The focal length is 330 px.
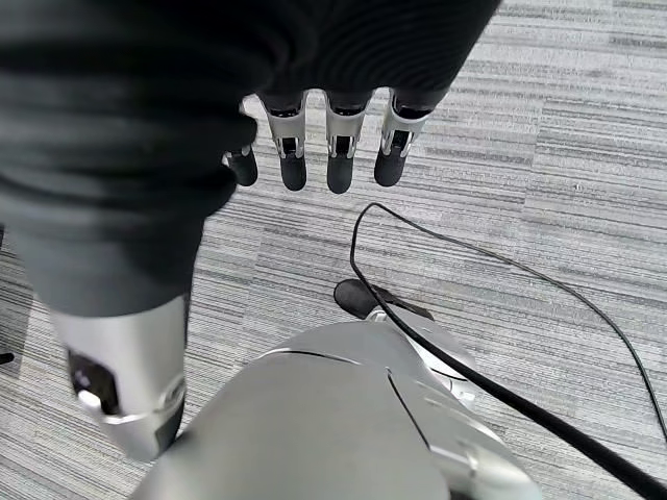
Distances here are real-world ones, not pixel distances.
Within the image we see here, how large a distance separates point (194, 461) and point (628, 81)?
0.788 m

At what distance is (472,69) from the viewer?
0.577m

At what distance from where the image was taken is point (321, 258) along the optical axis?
2.008 feet

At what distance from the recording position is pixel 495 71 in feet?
1.879

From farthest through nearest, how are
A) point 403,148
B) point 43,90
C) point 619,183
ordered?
point 619,183, point 403,148, point 43,90

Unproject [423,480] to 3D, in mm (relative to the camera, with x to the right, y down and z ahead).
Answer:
(25, 51, 77)

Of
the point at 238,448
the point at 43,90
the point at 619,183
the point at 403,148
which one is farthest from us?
the point at 619,183

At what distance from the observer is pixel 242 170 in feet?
0.474

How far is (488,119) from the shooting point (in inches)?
22.53

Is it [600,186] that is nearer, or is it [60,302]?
[60,302]

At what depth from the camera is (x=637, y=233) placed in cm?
52.4

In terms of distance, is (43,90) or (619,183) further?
(619,183)

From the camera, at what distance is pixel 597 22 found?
543 mm

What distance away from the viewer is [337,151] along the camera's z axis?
17.8cm

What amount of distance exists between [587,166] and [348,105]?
60.2cm

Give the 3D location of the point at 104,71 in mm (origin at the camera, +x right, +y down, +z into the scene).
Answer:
(-23, -21, 35)

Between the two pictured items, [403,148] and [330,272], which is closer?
[403,148]

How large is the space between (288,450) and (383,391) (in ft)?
0.149

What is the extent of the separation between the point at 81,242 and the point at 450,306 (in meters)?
0.598

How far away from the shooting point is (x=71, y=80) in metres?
0.032

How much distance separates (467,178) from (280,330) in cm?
43.7

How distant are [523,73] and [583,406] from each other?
56.8 cm

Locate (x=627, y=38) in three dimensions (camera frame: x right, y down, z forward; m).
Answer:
(0.519, -0.376, 0.532)
